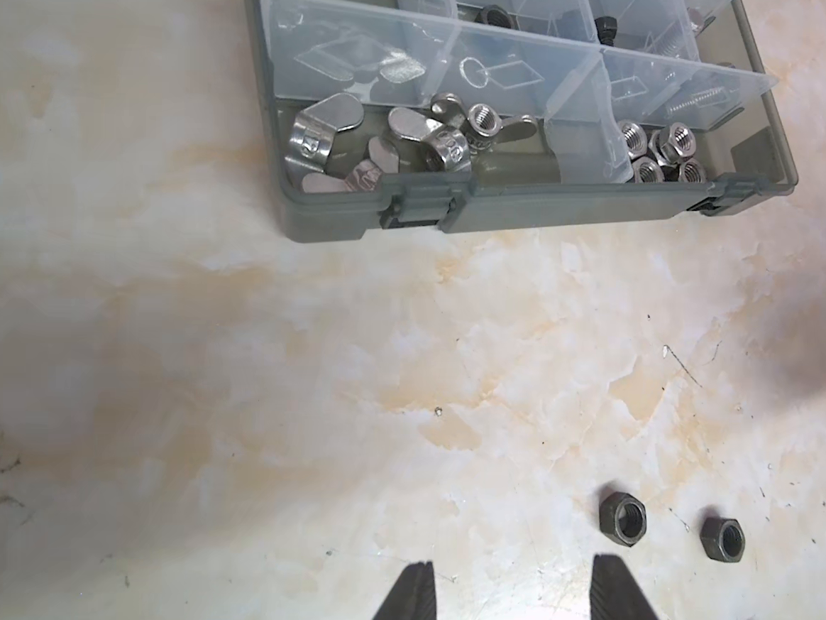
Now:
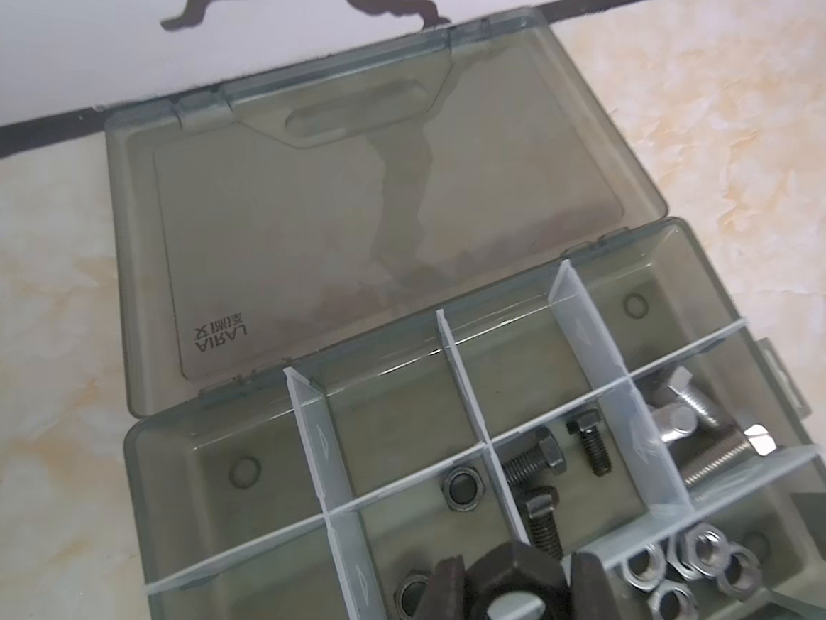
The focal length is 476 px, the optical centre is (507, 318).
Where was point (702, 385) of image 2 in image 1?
hidden
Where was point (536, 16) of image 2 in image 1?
out of view
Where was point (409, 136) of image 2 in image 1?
out of view
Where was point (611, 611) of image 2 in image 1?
on the gripper
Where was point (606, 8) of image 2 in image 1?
out of view
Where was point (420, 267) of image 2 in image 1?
out of view
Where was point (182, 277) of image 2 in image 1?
out of view
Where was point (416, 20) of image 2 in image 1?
out of view
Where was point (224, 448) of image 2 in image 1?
out of view
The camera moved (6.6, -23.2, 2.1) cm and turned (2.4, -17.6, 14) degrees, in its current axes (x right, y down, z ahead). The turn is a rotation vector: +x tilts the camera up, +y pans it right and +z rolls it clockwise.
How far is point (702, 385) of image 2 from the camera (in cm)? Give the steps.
In image 1: hidden, so can't triangulate
Depth ~ 28.3 cm
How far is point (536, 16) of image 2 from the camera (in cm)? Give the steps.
In image 1: out of view, so can't triangulate
Depth ~ 35.1 cm
